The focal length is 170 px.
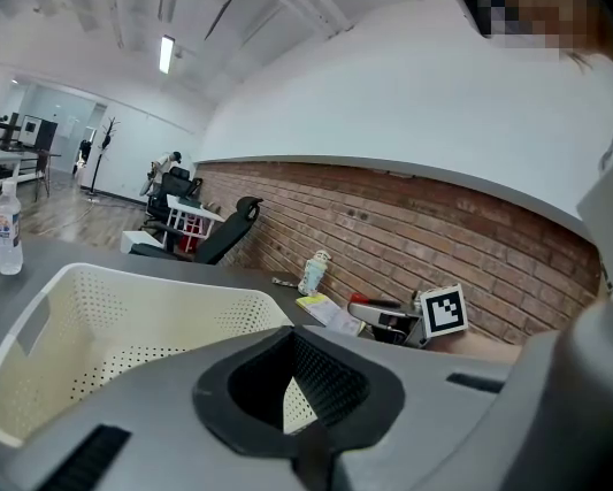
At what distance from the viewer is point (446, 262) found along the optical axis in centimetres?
56.6

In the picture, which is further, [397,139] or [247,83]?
[247,83]

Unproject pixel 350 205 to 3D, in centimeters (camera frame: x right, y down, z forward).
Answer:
(22.4, -20.4, 86.7)

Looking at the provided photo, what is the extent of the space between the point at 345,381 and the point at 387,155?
2.532ft

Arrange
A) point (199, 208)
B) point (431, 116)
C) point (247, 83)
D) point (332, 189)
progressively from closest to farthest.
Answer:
1. point (431, 116)
2. point (332, 189)
3. point (199, 208)
4. point (247, 83)

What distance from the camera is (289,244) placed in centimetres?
108.9

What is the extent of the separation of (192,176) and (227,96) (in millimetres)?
2151

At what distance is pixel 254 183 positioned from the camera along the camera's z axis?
1.503m

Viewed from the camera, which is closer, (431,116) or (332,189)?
(431,116)

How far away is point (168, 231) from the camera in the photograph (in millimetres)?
1099

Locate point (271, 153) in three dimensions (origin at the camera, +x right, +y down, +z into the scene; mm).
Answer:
(-243, -677, 1166)

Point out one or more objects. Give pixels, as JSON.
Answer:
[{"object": "box", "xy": [23, 340]}]

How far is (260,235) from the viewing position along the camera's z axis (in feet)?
4.262

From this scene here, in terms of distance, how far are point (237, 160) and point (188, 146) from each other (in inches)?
124.62

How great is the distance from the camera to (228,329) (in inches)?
12.65

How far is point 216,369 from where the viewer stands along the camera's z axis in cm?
6.3

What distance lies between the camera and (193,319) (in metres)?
0.275

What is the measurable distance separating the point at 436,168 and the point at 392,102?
40.7 centimetres
